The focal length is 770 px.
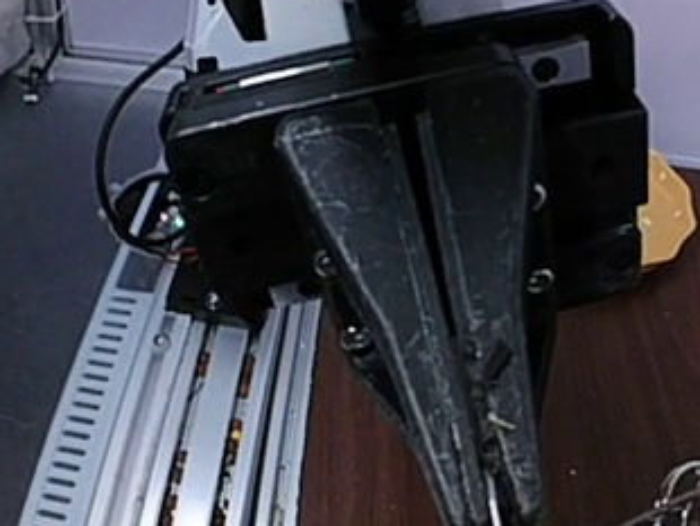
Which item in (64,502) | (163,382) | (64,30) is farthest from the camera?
(64,30)

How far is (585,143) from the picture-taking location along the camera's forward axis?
154mm

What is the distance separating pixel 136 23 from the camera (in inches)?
27.91

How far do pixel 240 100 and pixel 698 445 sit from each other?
43.4 centimetres

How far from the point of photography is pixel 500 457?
10.1 cm

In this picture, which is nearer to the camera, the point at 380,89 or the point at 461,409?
the point at 461,409

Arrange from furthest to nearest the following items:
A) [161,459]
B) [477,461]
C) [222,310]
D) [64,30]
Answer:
[64,30]
[222,310]
[161,459]
[477,461]

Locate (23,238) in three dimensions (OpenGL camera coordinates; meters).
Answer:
(-0.250, 0.013, -0.555)

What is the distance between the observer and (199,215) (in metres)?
0.155

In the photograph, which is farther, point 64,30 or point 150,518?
point 64,30

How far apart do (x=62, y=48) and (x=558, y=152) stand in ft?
2.231

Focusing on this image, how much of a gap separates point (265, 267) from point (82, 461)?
0.324 m

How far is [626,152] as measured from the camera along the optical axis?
0.155m

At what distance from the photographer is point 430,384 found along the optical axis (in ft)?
0.353

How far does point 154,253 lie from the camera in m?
0.552

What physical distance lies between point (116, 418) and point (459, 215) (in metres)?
0.391

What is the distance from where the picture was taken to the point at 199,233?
159mm

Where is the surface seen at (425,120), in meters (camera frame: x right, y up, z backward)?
(0.013, 0.025, -0.130)

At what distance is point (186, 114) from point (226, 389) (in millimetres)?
356

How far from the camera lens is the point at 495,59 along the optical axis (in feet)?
0.449

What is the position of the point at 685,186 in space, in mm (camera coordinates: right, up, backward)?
(290, 63, -620)

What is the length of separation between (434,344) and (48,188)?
0.554 m
